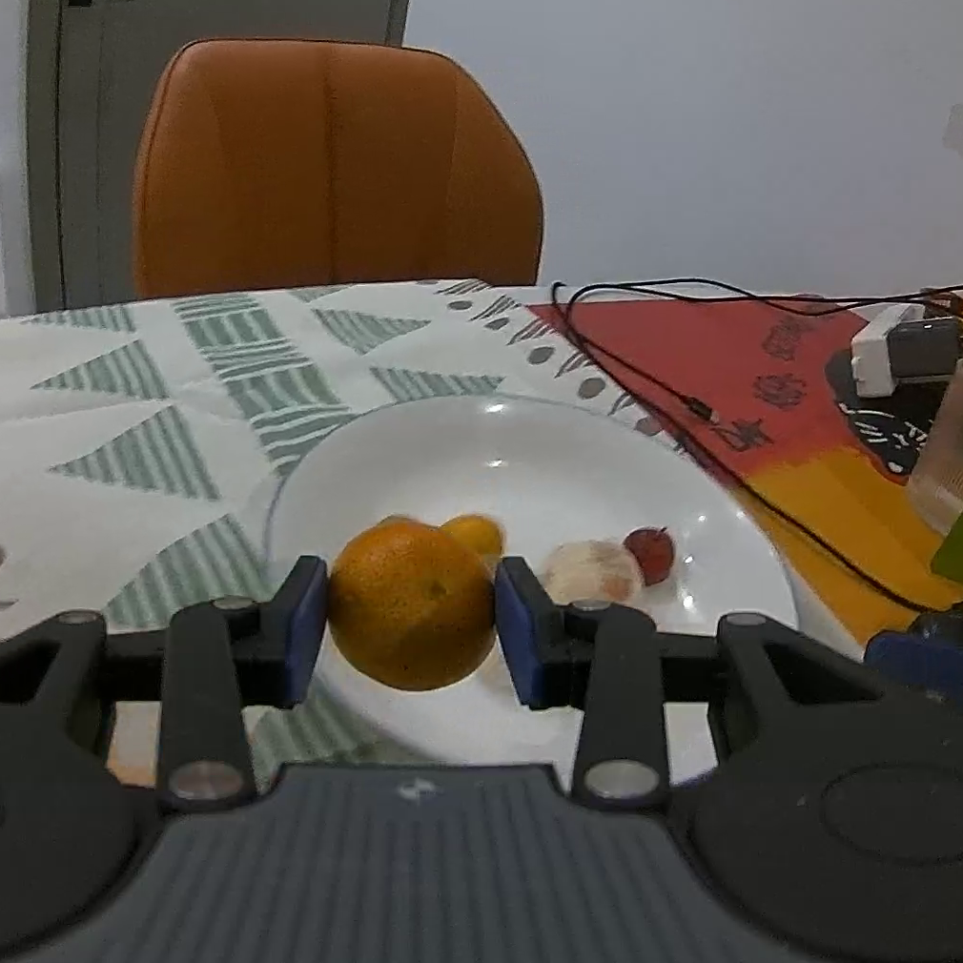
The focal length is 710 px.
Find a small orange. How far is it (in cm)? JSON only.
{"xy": [409, 596], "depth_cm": 12.7}
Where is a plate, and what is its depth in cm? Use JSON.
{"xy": [557, 472], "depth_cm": 32.3}
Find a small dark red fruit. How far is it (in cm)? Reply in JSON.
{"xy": [647, 544], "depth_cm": 28.0}
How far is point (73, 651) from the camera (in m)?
0.08
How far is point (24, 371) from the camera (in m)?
0.35
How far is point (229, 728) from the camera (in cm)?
6.9
